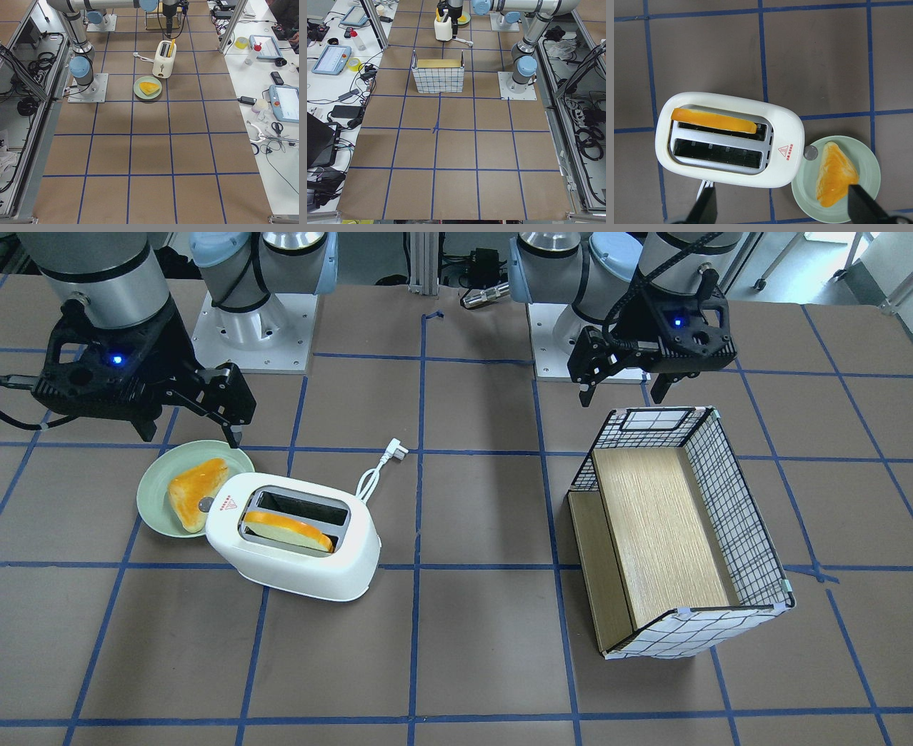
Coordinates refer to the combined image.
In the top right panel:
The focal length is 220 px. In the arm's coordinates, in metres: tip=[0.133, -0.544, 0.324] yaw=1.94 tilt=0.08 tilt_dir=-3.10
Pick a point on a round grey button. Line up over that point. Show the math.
Round grey button: pixel (810, 152)
Going straight down, the gripper lands at: (770, 149)
Error right in the picture ~ 0.065 m
Error up in the picture ~ -0.012 m
Picture right, in the arm's axes = (cos(yaw), sin(yaw)) = (cos(1.94), sin(1.94)) = (-0.361, 0.933)
Picture up, in the arm's axes = (-sin(yaw), cos(yaw)) = (-0.933, -0.361)
Move = error right * picture right + error up * picture up = 0.065 * (-0.361, 0.933) + (-0.012) * (-0.933, -0.361) = (-0.012, 0.065) m
Target = tip + move = (0.133, -0.544) + (-0.012, 0.065) = (0.121, -0.479) m
Distance to move = sqrt((-0.012)**2 + 0.065**2) = 0.066 m
Already lined up (within 0.02 m)? 0.066 >= 0.02, so no
